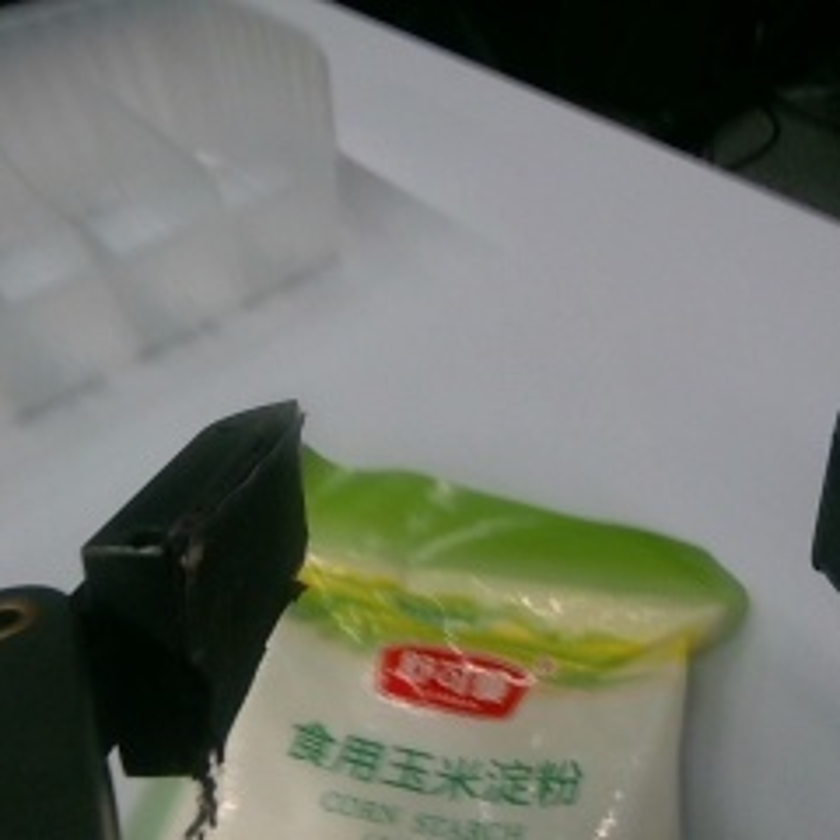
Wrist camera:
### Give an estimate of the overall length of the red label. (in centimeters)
4.0 centimeters

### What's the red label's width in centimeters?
1.5 centimeters

